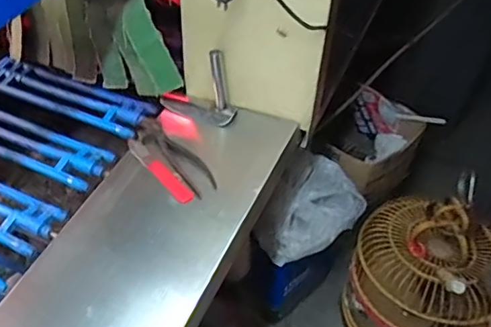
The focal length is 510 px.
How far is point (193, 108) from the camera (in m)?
0.827
